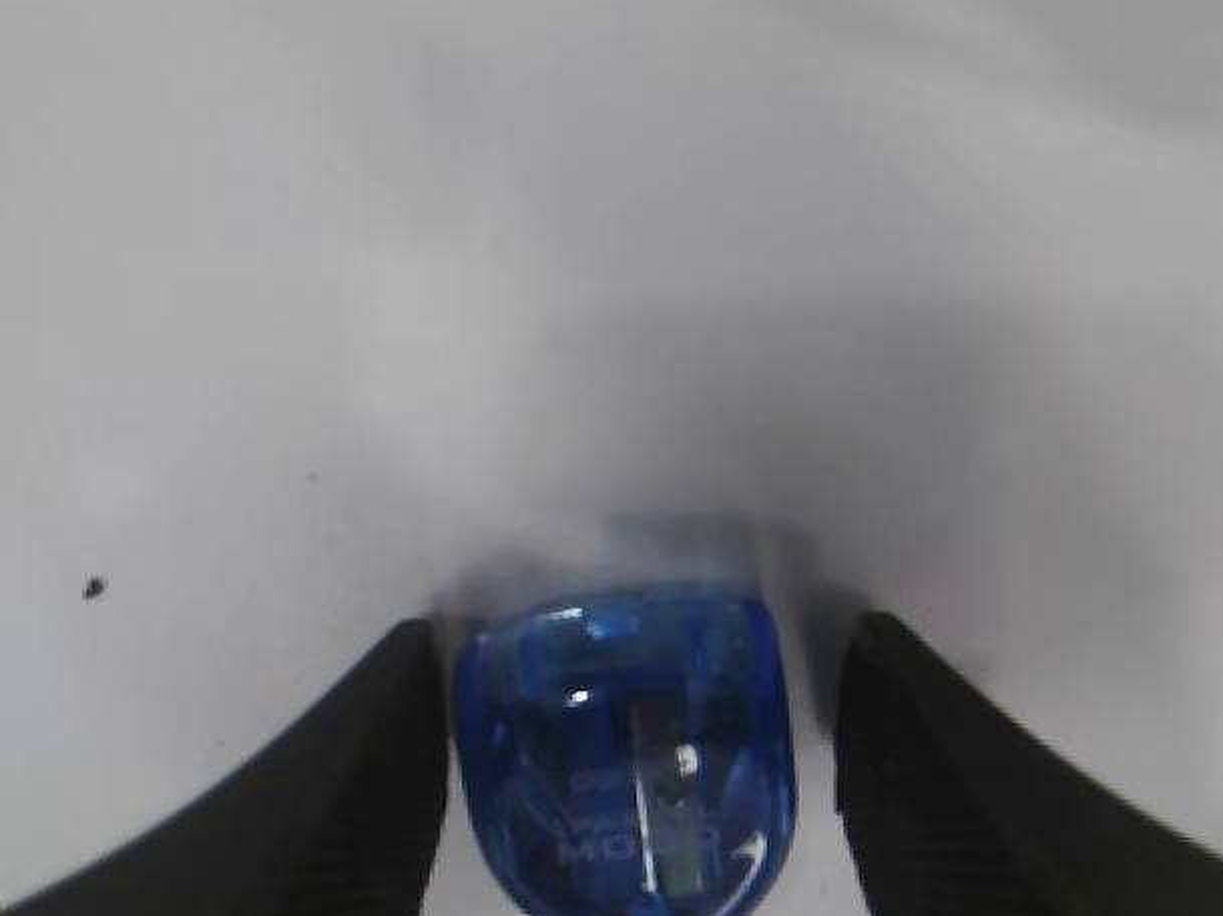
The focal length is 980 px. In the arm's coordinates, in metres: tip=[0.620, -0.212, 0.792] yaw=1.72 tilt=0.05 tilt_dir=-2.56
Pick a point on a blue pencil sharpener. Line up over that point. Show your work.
Blue pencil sharpener: pixel (627, 766)
Spot straight below the gripper: (637, 644)
Gap right in the picture ≈ -0.001 m
Gap up in the picture ≈ -0.003 m
Picture right, in the arm's axes = (cos(yaw), sin(yaw)) = (cos(1.72), sin(1.72)) = (-0.149, 0.989)
Picture up, in the arm's axes = (-sin(yaw), cos(yaw)) = (-0.989, -0.149)
Move = gap right × picture right + gap up × picture up = -0.001 × (-0.149, 0.989) + (-0.003) × (-0.989, -0.149) = (0.003, -0.001) m
New position = tip + move = (0.620, -0.212) + (0.003, -0.001) = (0.623, -0.213) m
Distance to move = √(0.003² + (-0.001)²) = 0.003 m
Lined up already (within 0.02 m)? 0.003 < 0.02, so yes
